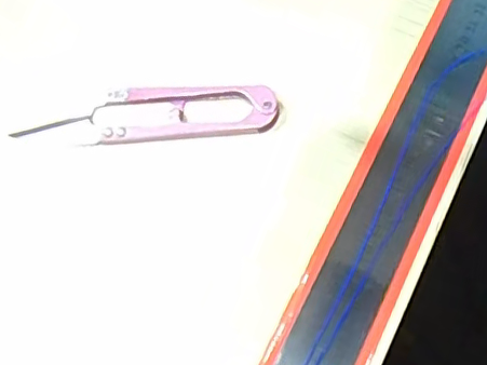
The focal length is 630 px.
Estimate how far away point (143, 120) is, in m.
0.243
